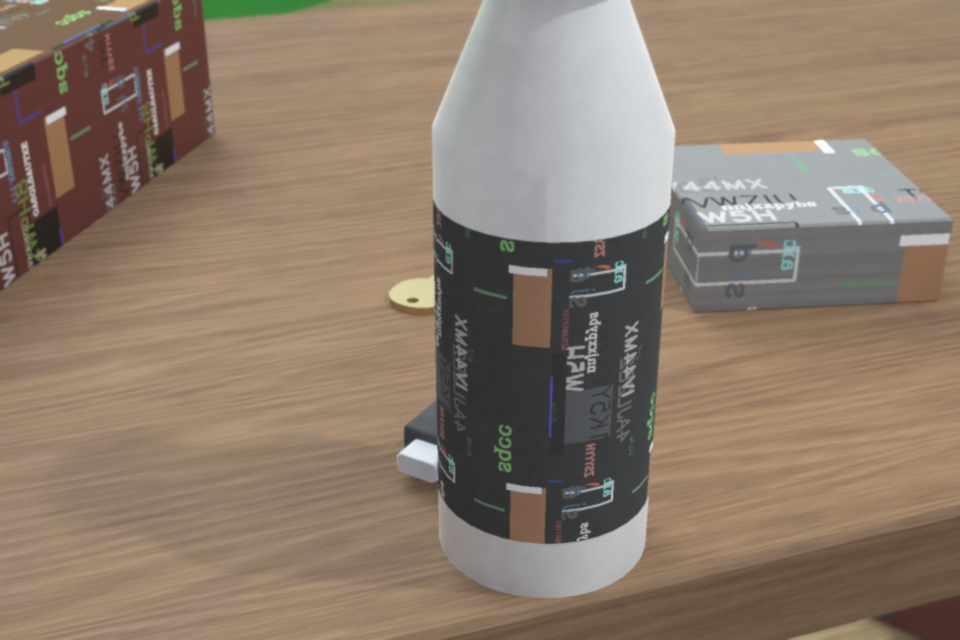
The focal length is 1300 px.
Quick one: the point at x=466, y=167 or the box at x=800, y=228, which is farther out from the camera?
A) the box at x=800, y=228
B) the point at x=466, y=167
=> A) the box at x=800, y=228
Can you tell how far the point at x=682, y=195 is from the camera?
A) 132cm
B) 24cm
C) 75cm
D) 42cm
=> D) 42cm
From the camera's point of view, is the point at x=427, y=313 or the point at x=751, y=123 farther away?
A) the point at x=751, y=123
B) the point at x=427, y=313
=> A) the point at x=751, y=123
I need to know which of the point at x=771, y=289 and the point at x=640, y=343 is farther from the camera.
A) the point at x=640, y=343
B) the point at x=771, y=289
=> B) the point at x=771, y=289
Measure the straight-line distance from the box at x=800, y=228 to the point at x=427, y=313.
A) 7cm
B) 12cm
=> B) 12cm
What's the range from the camera to the point at x=577, y=389?
A) 26cm
B) 70cm
C) 16cm
D) 43cm
=> A) 26cm
The point at x=751, y=123 is how far from the point at x=640, y=343?
A) 72cm
B) 157cm
C) 33cm
D) 15cm
=> C) 33cm
